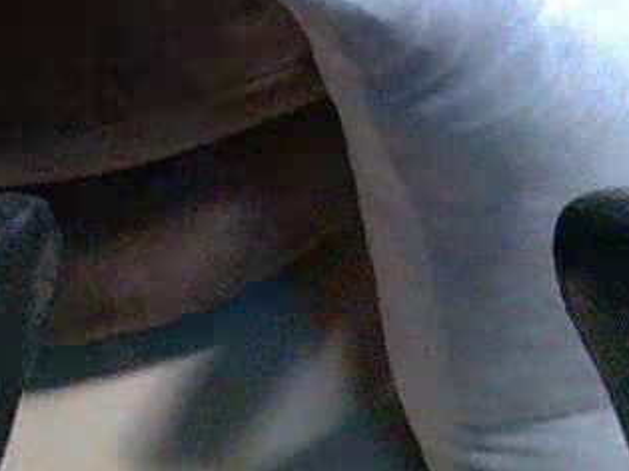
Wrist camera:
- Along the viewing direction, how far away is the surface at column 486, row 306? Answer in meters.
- The surface at column 486, row 306 appears at a camera distance of 0.32 meters.
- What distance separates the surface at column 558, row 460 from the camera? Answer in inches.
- The camera sees the surface at column 558, row 460 at a depth of 15 inches.
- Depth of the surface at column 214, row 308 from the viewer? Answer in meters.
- From the lens, the surface at column 214, row 308 is about 0.55 meters away.
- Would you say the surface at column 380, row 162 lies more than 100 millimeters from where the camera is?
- Yes
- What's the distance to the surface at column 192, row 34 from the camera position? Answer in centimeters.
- The surface at column 192, row 34 has a depth from the camera of 33 centimeters.
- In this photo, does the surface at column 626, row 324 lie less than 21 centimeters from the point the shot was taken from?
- Yes
